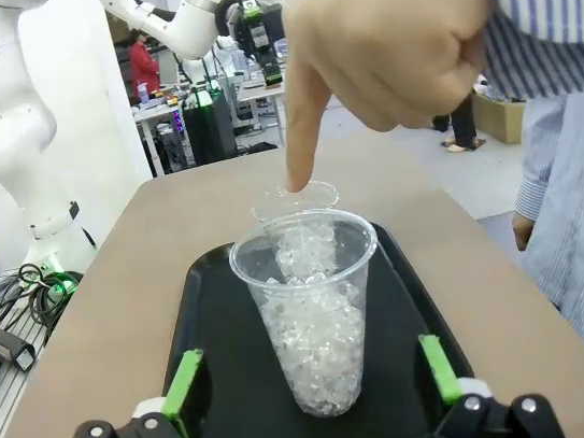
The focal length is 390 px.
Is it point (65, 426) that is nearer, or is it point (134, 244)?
point (65, 426)

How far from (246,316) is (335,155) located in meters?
0.47

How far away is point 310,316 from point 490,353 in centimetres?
18.1

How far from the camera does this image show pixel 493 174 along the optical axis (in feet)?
8.59

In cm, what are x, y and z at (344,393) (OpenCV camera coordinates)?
(3.9, 12.6, 26.4)

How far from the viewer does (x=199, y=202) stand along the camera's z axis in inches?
28.25

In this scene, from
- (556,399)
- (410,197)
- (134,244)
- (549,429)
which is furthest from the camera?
(134,244)

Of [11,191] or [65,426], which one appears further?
[11,191]

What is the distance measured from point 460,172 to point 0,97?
282.4 centimetres

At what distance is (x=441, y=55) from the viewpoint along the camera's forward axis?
12.1 cm

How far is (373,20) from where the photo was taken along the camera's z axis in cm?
12.1

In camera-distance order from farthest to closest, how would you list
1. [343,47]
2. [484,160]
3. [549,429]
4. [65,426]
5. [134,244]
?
[484,160] → [134,244] → [65,426] → [343,47] → [549,429]

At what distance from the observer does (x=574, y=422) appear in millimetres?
204

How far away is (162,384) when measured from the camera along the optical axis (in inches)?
13.05

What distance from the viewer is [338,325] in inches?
9.04

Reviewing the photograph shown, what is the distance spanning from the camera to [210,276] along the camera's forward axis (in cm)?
48.4

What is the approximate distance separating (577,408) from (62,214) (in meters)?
0.88

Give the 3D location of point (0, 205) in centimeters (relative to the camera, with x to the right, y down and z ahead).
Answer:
(-166.1, -9.1, 180.9)

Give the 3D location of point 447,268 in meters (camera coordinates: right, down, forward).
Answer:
(0.169, 0.052, 0.400)

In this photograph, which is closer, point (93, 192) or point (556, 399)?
point (556, 399)

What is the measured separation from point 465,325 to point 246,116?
411.1 cm

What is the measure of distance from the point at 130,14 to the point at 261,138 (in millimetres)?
3325

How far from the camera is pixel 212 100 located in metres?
2.89
